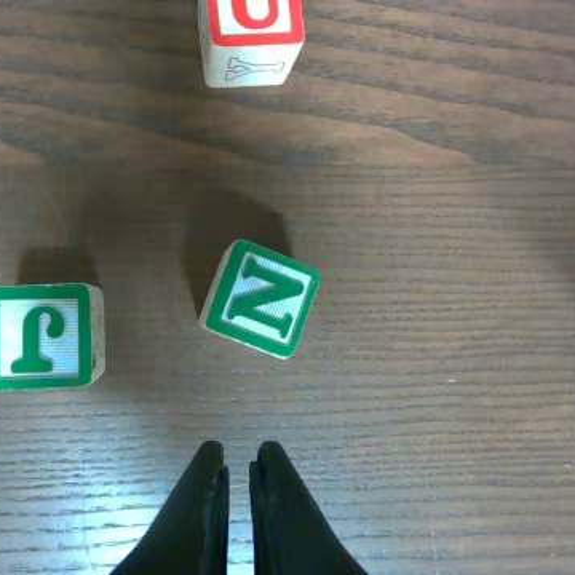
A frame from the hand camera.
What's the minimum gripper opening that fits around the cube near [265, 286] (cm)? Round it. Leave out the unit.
3

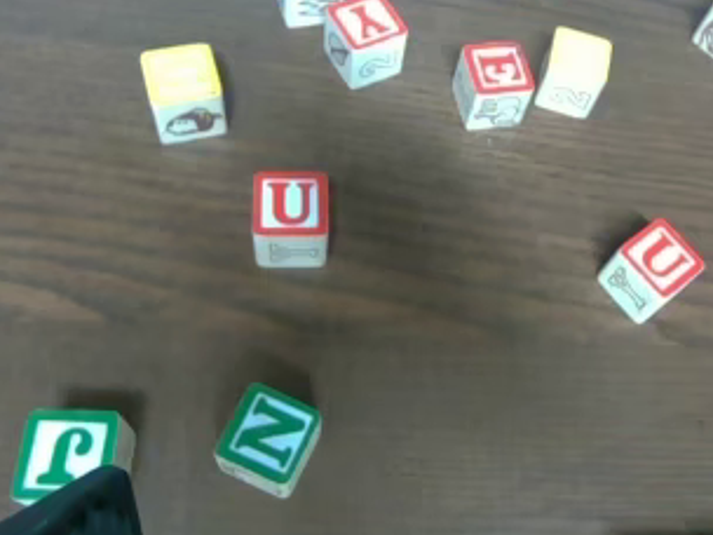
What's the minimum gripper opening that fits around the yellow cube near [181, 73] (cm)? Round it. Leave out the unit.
3

